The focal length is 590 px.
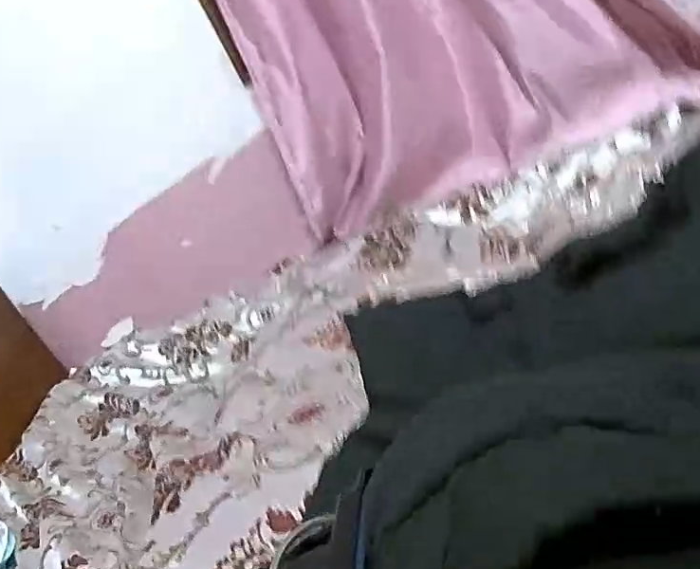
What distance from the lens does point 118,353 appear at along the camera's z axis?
1.326 meters

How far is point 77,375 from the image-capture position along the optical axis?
1.371 meters

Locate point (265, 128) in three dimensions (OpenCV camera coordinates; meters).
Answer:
(-0.209, -0.385, 1.395)

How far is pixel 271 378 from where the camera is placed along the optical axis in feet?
2.252

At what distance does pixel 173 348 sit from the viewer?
1.217m

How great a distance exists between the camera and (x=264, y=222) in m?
1.462

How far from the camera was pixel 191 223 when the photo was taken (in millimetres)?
1478

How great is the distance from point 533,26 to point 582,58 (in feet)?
0.459

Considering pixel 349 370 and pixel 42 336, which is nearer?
pixel 349 370

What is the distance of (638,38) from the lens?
3.995ft

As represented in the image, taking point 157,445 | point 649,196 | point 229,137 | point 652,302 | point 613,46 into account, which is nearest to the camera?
point 652,302

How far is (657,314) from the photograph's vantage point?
1.266 feet

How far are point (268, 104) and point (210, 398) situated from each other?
65.4 centimetres

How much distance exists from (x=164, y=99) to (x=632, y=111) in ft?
3.699

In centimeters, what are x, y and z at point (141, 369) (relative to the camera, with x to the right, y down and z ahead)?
(-46.2, 17.8, 122.9)

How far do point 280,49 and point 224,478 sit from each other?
98.5 centimetres

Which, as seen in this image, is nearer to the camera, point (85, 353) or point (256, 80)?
point (256, 80)

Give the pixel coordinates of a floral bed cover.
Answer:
[170, 442]
